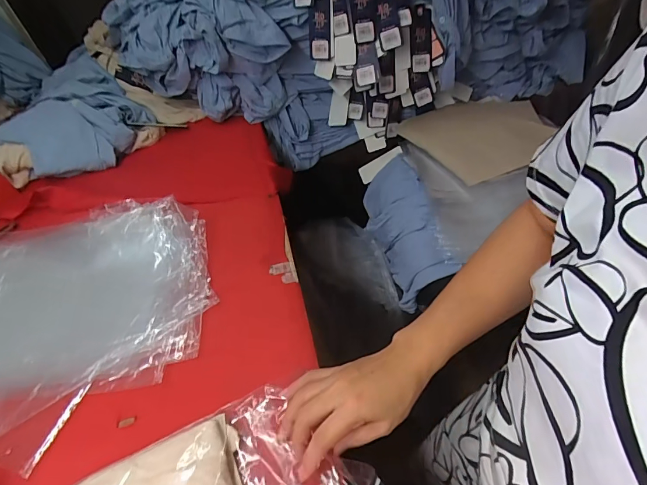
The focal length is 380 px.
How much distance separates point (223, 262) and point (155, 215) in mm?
143

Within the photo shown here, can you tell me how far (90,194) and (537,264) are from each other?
0.748 m

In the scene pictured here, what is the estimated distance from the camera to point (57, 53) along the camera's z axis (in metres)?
1.148

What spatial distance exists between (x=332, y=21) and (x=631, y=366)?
0.726 m

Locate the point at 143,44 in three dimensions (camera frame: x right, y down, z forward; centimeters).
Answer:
(-36.3, -39.9, 77.2)

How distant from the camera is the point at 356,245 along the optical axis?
37.32 inches

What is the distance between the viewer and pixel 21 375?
465 mm

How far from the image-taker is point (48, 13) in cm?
106.0

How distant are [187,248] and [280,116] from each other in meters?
0.436

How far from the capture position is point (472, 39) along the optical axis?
30.22 inches

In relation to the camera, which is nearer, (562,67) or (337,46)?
(337,46)

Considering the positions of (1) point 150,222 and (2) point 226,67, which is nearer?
(1) point 150,222

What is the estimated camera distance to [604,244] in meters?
0.207

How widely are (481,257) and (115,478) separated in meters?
0.413

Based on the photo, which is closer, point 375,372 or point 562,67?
point 375,372

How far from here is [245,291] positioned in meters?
0.523

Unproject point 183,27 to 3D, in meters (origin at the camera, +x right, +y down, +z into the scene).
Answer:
(-0.281, -0.434, 0.771)

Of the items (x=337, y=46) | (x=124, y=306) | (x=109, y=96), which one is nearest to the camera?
(x=124, y=306)

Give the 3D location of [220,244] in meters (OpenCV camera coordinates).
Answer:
(-0.160, 0.003, 0.595)

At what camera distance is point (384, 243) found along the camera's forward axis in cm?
88.0

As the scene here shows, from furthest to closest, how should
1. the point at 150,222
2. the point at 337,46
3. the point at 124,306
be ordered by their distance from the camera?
the point at 337,46, the point at 150,222, the point at 124,306

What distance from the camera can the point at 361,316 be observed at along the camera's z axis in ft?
3.025

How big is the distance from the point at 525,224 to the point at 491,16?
587 millimetres
